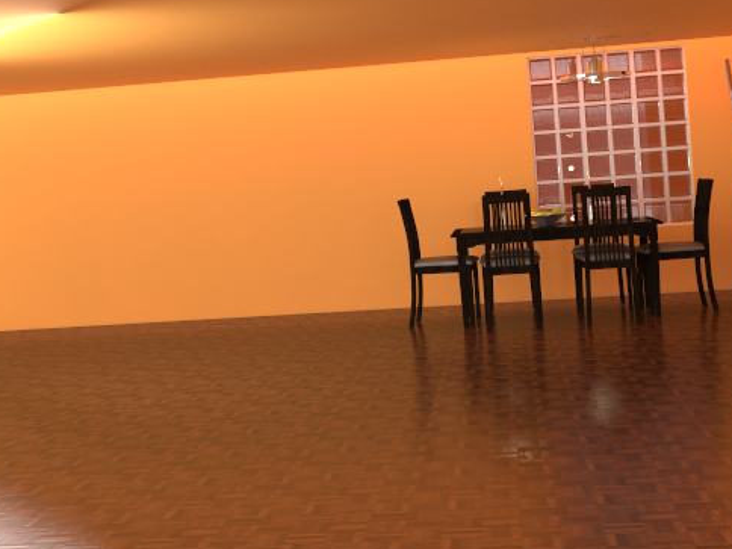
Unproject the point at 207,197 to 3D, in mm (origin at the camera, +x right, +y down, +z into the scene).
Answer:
(-1153, -563, 9728)

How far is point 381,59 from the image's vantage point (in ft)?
28.6

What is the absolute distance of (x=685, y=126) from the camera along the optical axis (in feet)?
30.7

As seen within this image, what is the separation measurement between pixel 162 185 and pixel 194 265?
63 centimetres

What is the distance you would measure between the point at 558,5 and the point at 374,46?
5.30ft

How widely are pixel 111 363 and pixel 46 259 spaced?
2.51 meters

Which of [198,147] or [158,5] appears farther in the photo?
[198,147]

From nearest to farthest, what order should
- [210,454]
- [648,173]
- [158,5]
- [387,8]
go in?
[210,454]
[158,5]
[387,8]
[648,173]

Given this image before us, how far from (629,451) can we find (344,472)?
3.09ft

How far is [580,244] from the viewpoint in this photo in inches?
374

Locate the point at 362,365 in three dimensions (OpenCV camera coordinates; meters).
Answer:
(-0.02, 0.46, 6.90)

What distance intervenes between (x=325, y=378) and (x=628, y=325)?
2122mm

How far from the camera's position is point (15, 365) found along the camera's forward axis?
309 inches

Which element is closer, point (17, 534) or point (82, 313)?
point (17, 534)

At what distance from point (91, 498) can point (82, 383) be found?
2681 millimetres

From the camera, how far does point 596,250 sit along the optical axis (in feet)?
25.9

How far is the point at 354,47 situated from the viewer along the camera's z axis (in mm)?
7747

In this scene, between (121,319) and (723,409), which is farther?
(121,319)

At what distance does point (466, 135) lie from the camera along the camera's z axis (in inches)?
374

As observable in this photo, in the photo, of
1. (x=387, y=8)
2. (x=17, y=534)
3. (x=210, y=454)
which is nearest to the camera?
(x=17, y=534)

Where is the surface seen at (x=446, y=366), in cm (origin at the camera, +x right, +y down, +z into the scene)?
(40, 45, 665)

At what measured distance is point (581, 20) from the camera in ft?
23.5

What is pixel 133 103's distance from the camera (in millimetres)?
9734
